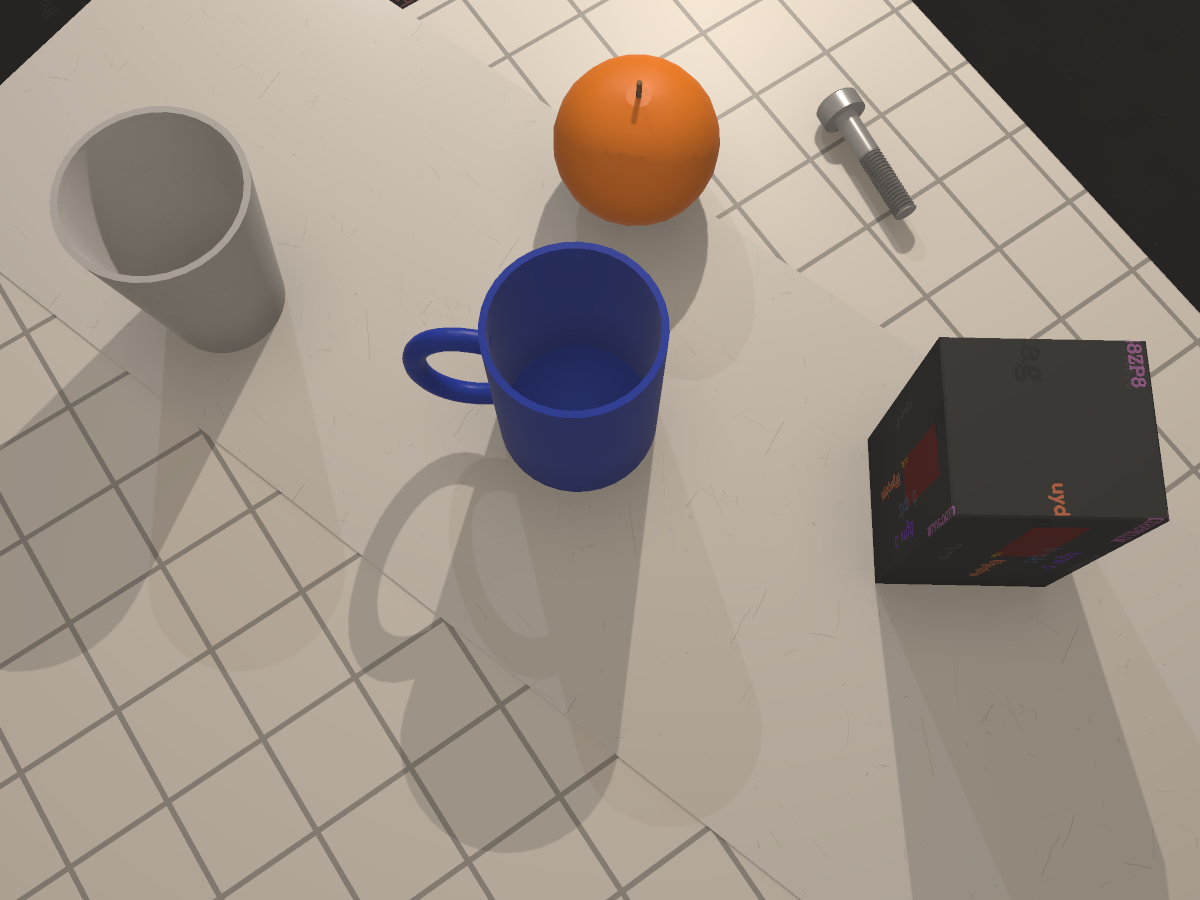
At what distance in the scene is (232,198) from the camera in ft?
1.743

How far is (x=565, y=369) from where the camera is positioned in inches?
21.83

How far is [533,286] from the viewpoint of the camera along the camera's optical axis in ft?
1.592

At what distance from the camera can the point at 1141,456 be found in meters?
0.417

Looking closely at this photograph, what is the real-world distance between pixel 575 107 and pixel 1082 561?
0.295 meters

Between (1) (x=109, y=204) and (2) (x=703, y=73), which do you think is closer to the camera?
(1) (x=109, y=204)

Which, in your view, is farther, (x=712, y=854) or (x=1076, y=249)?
(x=1076, y=249)

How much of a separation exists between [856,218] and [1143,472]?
0.220 meters

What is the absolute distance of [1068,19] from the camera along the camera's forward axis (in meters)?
0.723

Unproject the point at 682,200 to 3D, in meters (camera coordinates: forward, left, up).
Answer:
(0.542, -0.038, 0.116)

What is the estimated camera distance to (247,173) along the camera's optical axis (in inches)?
18.73

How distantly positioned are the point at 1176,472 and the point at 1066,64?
1.080ft

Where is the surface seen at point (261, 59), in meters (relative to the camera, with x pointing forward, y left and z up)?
(0.612, 0.178, 0.206)

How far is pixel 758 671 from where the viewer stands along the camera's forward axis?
51.5 cm

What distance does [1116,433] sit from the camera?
420 mm

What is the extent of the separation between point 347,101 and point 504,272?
0.671ft

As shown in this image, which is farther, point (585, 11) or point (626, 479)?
point (585, 11)
